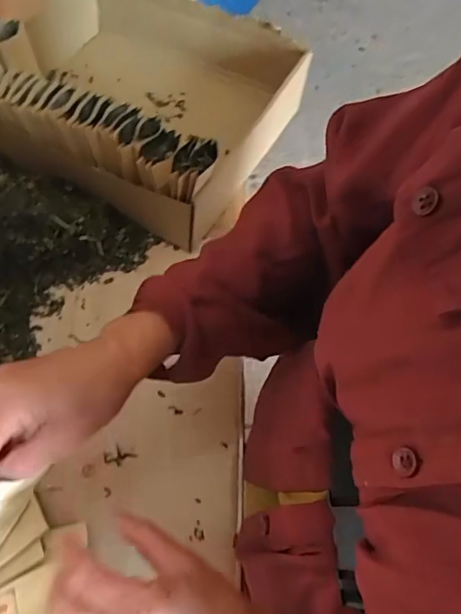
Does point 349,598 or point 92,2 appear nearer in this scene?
point 349,598

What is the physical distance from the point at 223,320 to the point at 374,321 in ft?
0.383

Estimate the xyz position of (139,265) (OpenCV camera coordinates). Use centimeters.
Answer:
(-10.3, -4.2, 54.9)

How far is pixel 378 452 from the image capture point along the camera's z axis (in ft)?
0.710

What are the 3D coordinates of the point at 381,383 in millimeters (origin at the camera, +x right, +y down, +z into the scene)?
(62, 34, 222)

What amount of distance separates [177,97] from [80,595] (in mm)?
600

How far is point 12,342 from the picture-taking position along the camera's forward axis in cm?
48.1

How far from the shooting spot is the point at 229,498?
0.443 m

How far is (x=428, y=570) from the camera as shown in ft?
0.610

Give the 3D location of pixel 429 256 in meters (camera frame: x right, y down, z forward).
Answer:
(0.080, -0.019, 0.224)

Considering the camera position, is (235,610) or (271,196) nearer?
(235,610)

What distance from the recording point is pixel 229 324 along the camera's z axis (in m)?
0.340

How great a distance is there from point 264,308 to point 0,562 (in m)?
0.293

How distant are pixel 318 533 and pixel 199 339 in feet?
0.443

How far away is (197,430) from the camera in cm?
46.7

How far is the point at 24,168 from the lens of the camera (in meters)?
0.584

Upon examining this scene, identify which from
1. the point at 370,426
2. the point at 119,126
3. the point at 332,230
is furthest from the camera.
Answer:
the point at 119,126

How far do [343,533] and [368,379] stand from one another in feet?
0.318

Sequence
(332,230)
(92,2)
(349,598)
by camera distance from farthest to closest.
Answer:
(92,2) > (332,230) > (349,598)

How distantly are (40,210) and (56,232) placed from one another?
0.092ft

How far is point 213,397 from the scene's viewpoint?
474 mm

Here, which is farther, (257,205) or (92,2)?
(92,2)

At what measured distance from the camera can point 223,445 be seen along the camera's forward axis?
463 millimetres
